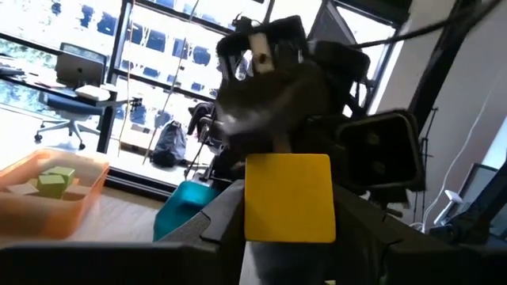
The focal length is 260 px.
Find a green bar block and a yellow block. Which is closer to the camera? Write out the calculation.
Green bar block: pixel (51, 185), depth: about 40.0 cm
Yellow block: pixel (289, 208), depth: about 8.4 cm
Comparison: 8.4 < 40.0
Closer to the camera: yellow block
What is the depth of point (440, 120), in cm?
276.1
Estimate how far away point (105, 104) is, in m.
1.66
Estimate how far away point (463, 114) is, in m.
2.66
